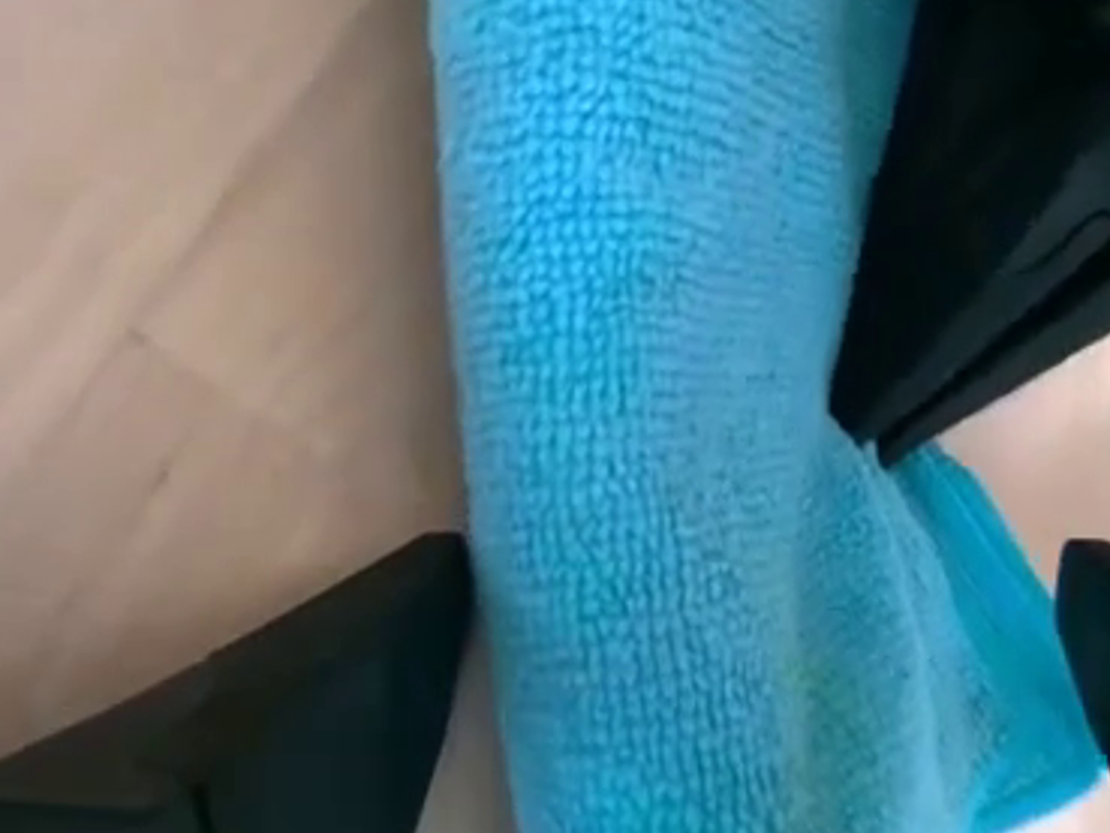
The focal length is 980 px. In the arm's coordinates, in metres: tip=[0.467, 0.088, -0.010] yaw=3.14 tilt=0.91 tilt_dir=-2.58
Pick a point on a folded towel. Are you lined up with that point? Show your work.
Folded towel: at (681, 431)
Going straight down, the gripper lands at: (741, 591)
Offset right in the picture: about -0.012 m
Offset up in the picture: about 0.017 m
Picture right, in the arm's axes = (cos(yaw), sin(yaw)) = (cos(3.14), sin(3.14)) = (-1.000, 0.002)
Picture up, in the arm's axes = (-sin(yaw), cos(yaw)) = (-0.002, -1.000)
Move = offset right * picture right + offset up * picture up = -0.012 * (-1.000, 0.002) + 0.017 * (-0.002, -1.000) = (0.012, -0.017) m
Goal = tip + move = (0.467, 0.088) + (0.012, -0.017) = (0.479, 0.071) m
Length of the move = sqrt(0.012^2 + (-0.017)^2) = 0.021 m
Lined up (within 0.02 m)? 0.021 >= 0.02, so no
